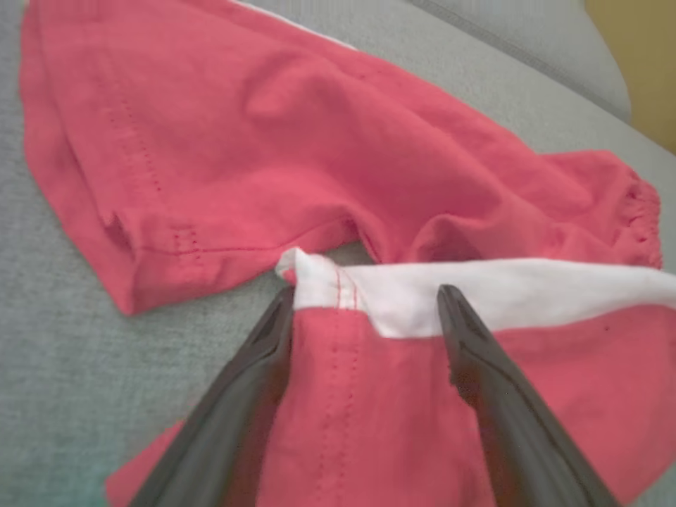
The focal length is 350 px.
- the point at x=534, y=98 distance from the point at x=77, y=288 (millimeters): 345
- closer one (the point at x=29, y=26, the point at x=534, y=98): point at x=29, y=26
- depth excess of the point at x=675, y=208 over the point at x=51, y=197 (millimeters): 217
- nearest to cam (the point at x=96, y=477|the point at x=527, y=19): point at x=96, y=477
